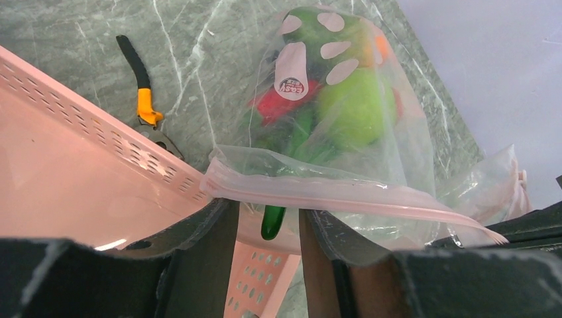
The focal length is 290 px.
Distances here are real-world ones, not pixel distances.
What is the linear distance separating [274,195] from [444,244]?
0.08 metres

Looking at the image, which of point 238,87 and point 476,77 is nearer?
point 238,87

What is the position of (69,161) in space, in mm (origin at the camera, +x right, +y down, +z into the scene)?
(-178, 1, 239)

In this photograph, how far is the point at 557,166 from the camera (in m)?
0.44

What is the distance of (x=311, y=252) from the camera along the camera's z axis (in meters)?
0.09

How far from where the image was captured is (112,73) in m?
0.27

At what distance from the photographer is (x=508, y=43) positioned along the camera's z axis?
406 mm

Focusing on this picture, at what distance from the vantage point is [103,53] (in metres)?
0.27

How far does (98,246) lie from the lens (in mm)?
236

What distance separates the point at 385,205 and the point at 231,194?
0.07 metres

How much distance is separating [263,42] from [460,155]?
0.36m

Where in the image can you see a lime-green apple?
[354,106]

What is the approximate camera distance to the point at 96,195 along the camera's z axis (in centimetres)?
24.3

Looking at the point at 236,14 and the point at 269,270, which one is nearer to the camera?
the point at 269,270

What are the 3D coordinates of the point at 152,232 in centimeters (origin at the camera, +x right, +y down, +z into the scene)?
(-11.5, 6.5, 25.5)

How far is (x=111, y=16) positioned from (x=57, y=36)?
2.03 inches

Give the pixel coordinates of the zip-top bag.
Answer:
(371, 142)

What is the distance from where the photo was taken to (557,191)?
0.46 meters

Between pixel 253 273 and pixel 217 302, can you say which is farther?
pixel 253 273
